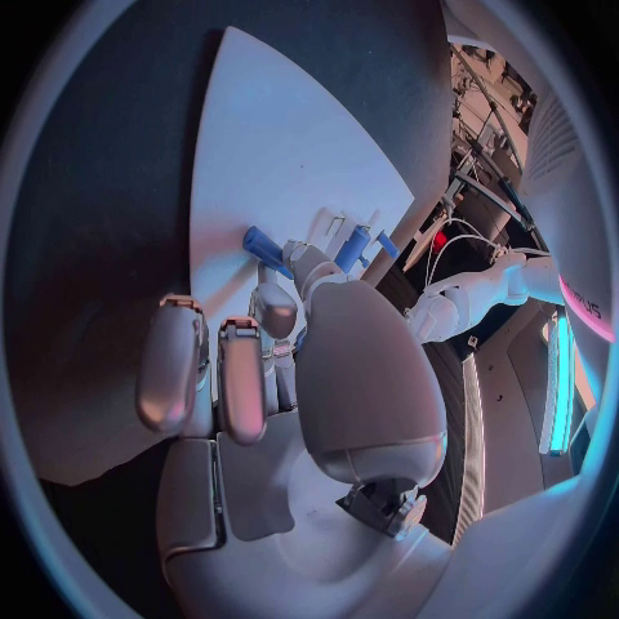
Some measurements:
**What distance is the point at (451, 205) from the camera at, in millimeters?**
Its depth is about 915 mm.

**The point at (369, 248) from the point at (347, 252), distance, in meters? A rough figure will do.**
Close to 0.13 m.

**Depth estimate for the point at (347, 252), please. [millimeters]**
185 mm, roughly.

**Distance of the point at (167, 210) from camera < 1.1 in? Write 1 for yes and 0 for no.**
0

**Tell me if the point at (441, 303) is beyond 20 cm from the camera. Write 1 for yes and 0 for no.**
1

